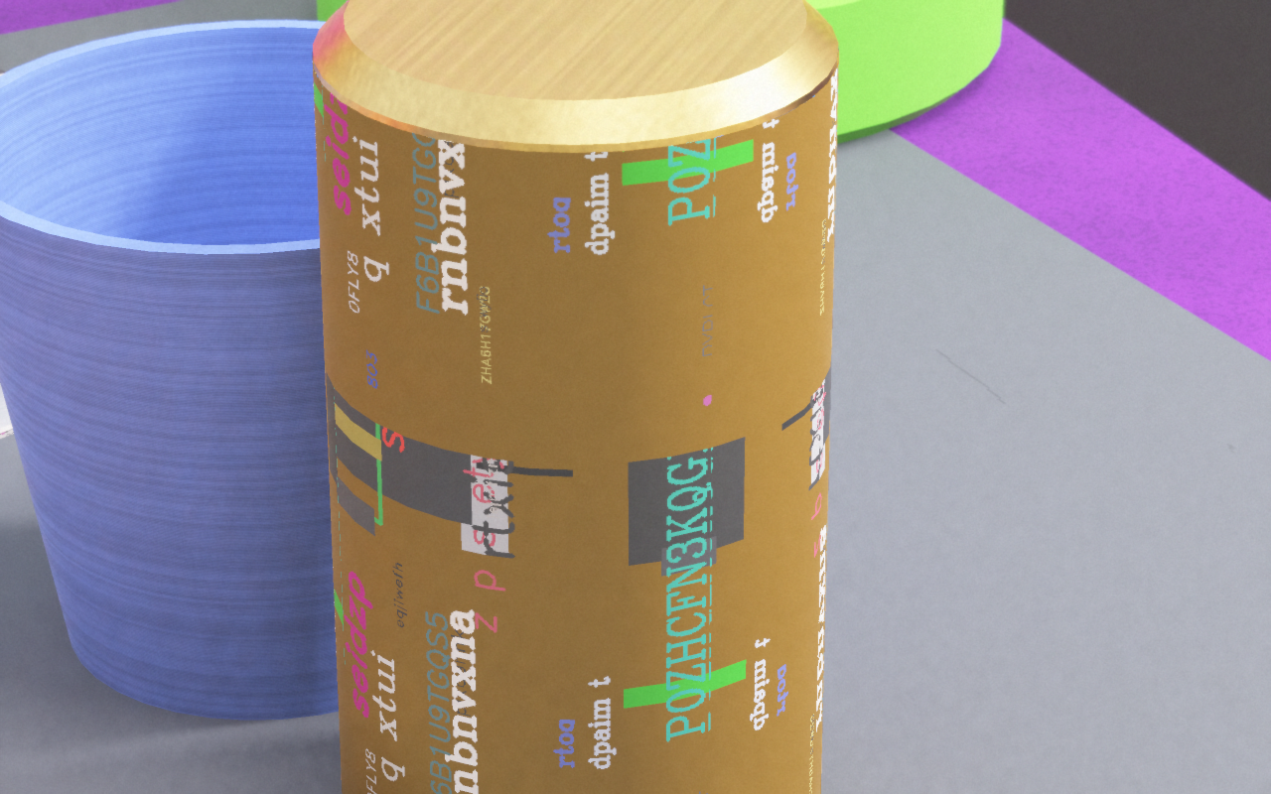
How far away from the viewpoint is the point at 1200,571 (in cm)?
60.4

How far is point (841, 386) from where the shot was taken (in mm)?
663

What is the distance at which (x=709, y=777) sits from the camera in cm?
49.7

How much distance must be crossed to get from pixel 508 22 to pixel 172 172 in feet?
0.43

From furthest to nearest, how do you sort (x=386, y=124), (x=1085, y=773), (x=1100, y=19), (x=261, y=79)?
(x=1100, y=19), (x=261, y=79), (x=1085, y=773), (x=386, y=124)

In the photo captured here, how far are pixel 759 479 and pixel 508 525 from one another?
0.03 meters

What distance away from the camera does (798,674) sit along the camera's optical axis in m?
0.50

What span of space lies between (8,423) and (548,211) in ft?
0.70

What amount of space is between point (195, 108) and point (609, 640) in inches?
5.87

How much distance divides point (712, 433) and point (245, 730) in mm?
117

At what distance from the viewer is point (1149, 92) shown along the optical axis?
1.31 metres

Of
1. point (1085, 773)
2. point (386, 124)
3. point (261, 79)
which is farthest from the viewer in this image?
point (261, 79)

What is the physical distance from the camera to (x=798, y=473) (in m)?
0.49

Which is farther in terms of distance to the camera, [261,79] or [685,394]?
[261,79]

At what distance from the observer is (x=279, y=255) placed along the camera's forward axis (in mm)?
517

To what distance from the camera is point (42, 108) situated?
0.58m

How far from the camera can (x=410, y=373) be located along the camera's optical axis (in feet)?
1.55

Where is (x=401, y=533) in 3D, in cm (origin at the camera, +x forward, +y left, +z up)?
(48.6, 3.0, -1.7)

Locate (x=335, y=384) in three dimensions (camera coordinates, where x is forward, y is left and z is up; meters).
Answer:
(0.490, 0.038, 0.002)

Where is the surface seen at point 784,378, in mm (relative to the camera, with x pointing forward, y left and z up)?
(481, -19, 2)

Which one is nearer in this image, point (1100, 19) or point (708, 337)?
point (708, 337)

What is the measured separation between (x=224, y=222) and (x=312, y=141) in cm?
1.9

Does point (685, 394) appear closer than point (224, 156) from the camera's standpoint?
Yes
